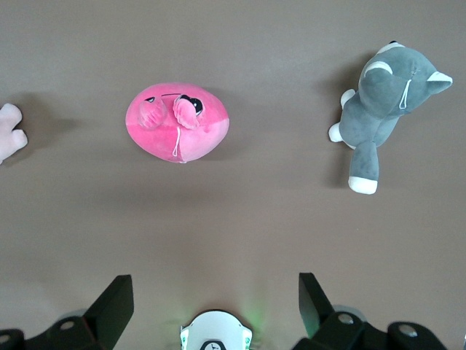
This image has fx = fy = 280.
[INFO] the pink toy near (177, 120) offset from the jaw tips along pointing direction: 11 inches
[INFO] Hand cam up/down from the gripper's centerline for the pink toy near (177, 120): up
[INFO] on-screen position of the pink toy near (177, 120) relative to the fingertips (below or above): above
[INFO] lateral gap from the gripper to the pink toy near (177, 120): 3 inches left
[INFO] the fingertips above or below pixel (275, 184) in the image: below
